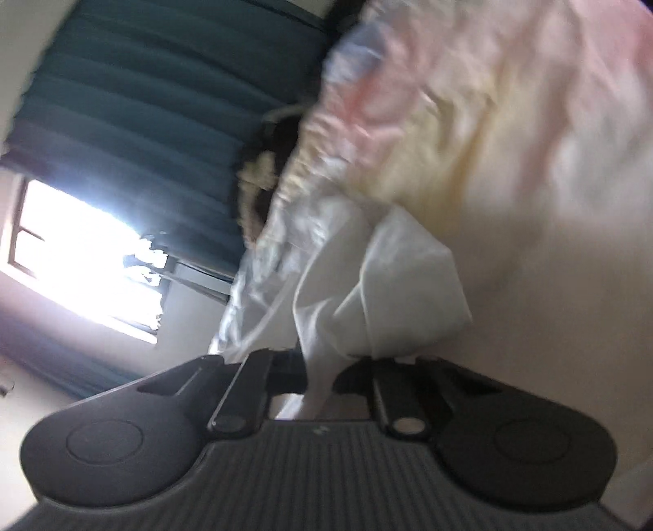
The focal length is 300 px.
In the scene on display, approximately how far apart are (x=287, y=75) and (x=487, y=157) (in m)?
1.73

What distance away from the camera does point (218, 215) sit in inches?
65.18

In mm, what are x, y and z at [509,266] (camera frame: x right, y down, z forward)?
(122, 2, 169)

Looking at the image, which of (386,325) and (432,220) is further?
(432,220)

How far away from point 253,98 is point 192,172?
54.6 cm

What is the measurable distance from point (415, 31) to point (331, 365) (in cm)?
51.3

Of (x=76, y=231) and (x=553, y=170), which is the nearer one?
(x=553, y=170)

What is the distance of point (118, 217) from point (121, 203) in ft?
0.26

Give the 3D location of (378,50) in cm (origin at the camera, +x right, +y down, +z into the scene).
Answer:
(10.8, -38.9, 44.8)

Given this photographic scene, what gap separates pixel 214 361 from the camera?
0.09 metres

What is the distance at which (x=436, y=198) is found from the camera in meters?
0.25

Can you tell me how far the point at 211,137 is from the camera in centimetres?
153.5

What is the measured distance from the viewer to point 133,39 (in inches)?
46.64

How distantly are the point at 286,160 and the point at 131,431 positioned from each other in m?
1.31

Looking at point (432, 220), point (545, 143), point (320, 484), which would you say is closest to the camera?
point (320, 484)

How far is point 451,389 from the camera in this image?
0.219 feet

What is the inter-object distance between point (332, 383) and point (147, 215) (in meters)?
1.75

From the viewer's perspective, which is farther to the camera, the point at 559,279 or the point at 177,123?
the point at 177,123

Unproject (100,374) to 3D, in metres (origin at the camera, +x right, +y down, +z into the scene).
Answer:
(-1.548, 0.778, 1.638)

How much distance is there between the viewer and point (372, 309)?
0.09 meters

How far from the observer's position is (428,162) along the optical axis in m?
0.29

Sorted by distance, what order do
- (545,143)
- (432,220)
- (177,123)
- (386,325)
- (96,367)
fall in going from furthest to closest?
1. (96,367)
2. (177,123)
3. (432,220)
4. (545,143)
5. (386,325)

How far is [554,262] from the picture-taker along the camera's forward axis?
0.439 ft
